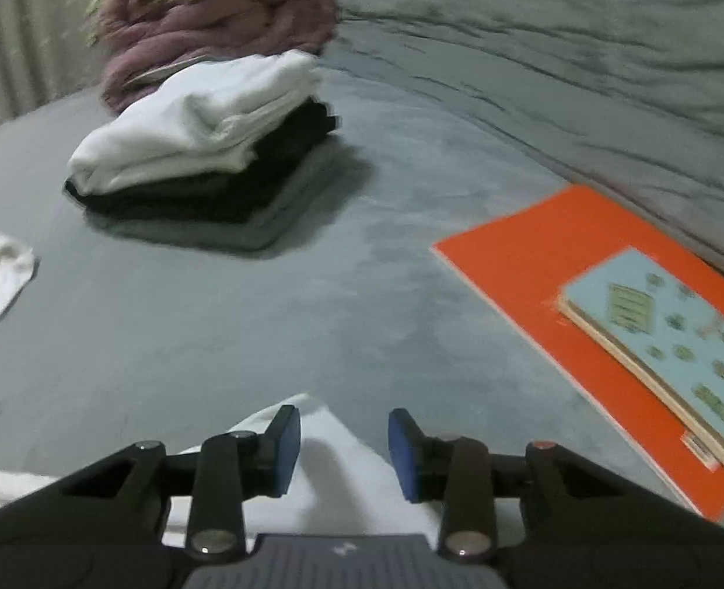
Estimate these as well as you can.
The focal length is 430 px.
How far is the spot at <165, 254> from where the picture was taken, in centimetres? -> around 29.4 centimetres
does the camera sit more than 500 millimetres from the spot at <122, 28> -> yes
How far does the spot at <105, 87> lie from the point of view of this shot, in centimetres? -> around 66.5 centimetres
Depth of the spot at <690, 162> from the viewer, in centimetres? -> around 24.4 centimetres
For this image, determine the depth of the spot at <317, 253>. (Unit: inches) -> around 11.0 inches
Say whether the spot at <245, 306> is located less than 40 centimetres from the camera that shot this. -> yes
